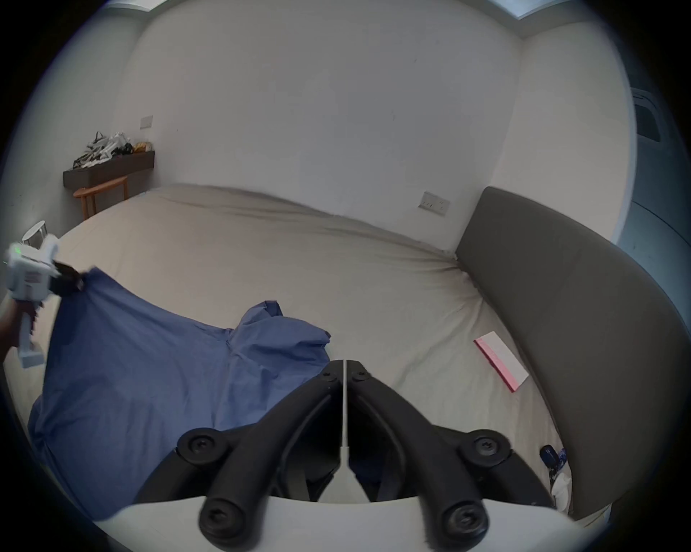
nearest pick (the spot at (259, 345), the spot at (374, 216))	spot at (259, 345)
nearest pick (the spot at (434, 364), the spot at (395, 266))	spot at (434, 364)
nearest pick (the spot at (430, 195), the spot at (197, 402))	spot at (197, 402)
